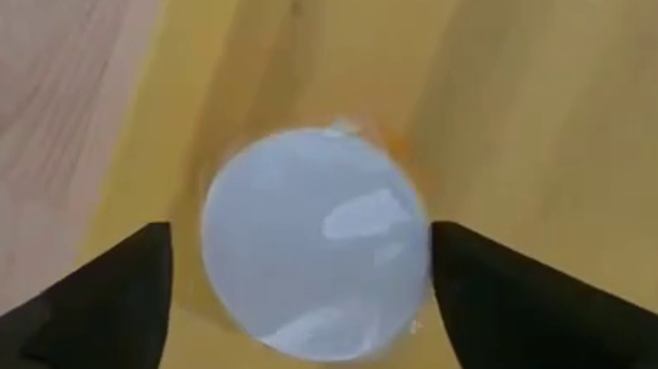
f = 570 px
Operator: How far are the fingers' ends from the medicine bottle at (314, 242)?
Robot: 1.2 centimetres
